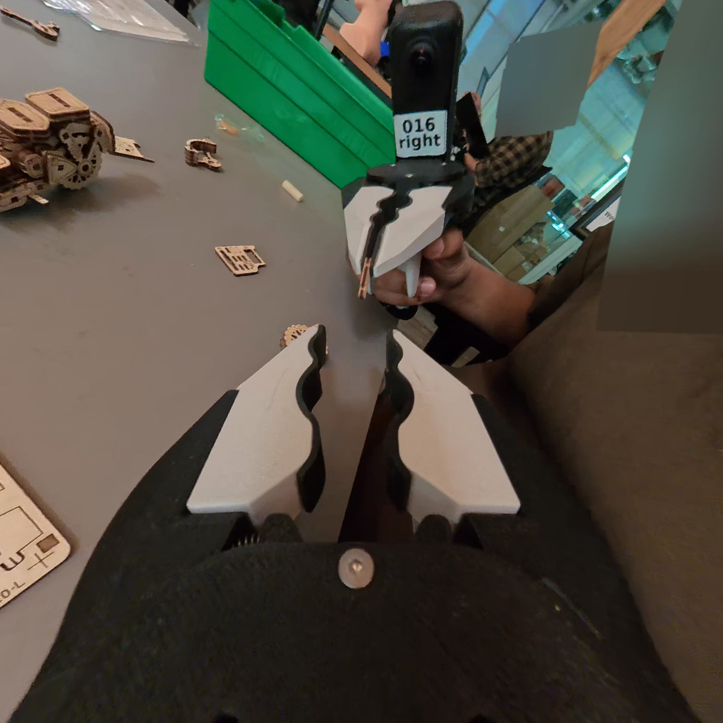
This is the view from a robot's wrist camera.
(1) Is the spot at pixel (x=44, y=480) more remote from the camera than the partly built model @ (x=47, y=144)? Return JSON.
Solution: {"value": false}
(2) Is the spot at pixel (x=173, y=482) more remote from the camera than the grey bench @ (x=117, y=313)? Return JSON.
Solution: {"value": false}
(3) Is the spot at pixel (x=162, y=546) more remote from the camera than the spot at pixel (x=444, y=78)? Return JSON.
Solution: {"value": false}
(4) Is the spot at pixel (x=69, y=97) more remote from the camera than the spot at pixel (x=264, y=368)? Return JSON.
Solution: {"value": true}
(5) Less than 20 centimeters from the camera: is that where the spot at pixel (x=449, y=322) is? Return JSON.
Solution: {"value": false}
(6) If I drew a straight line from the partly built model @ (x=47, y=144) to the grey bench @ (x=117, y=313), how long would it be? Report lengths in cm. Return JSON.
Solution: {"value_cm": 9.5}
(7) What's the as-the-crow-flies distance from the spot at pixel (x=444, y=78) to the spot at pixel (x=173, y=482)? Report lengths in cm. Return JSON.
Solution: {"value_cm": 26.7}
